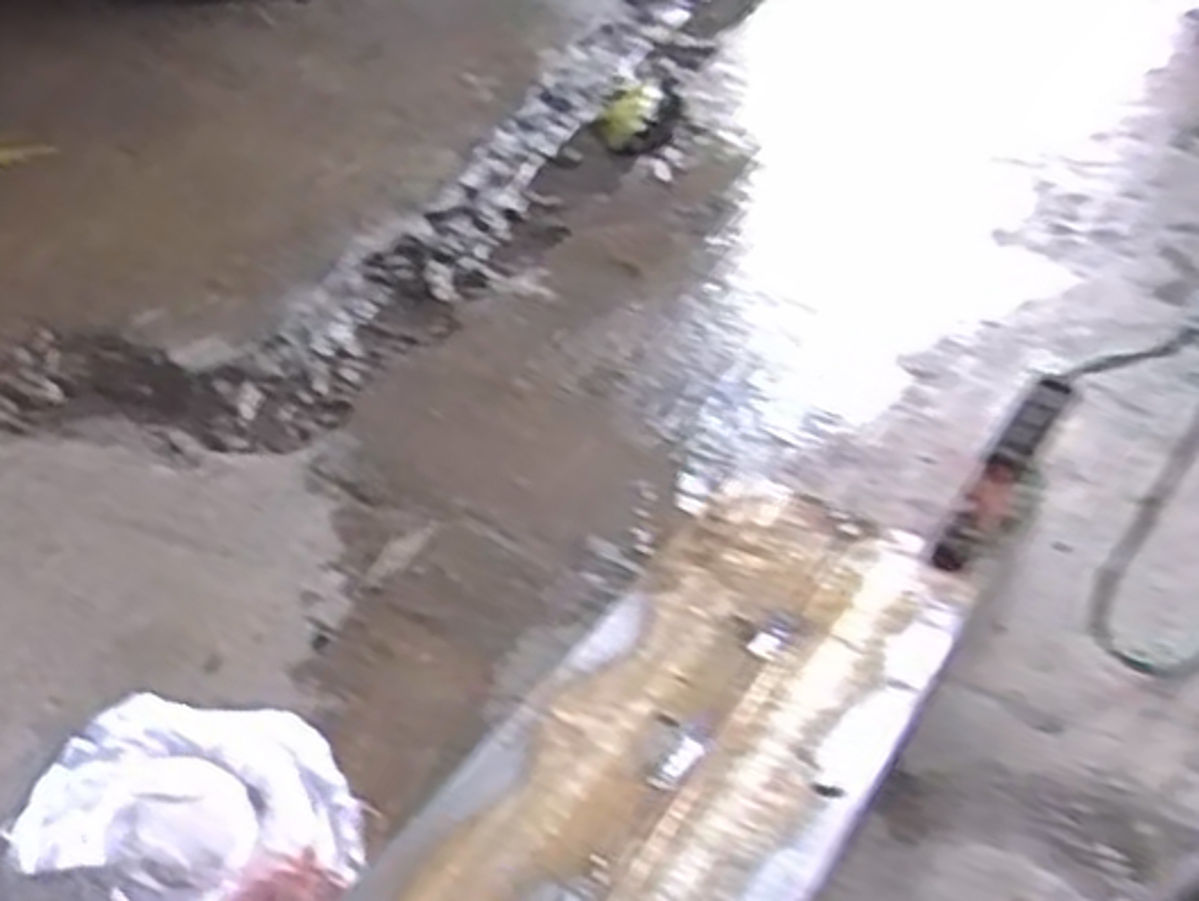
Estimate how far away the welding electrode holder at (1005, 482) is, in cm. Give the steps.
Endpoints: (1061, 376), (947, 572)
Real span ≈ 12.6 cm
Span in the image = √((1061 − 947)² + (572 − 376)²) = 227 px
Focal length ≈ 1460 px
Distance from the camera = focal length × real span ÷ span in the image = 1460 × 12.6 ÷ 227 = 81.0 cm
